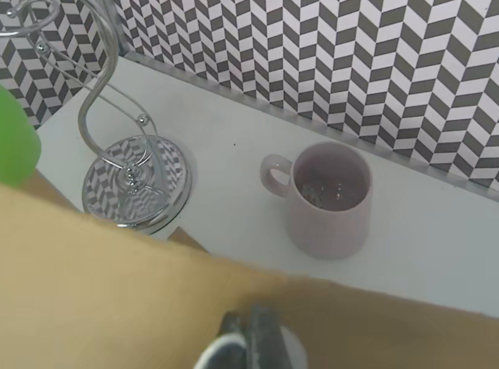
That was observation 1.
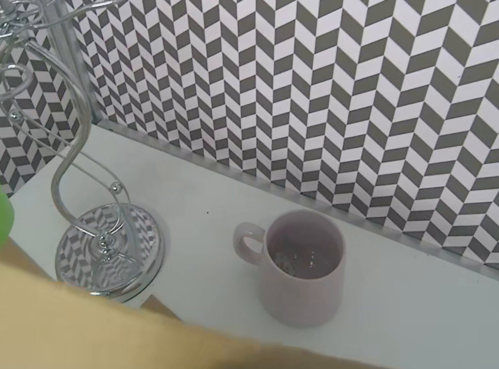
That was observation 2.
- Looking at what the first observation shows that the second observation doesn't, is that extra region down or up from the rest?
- down
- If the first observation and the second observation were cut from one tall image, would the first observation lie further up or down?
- down
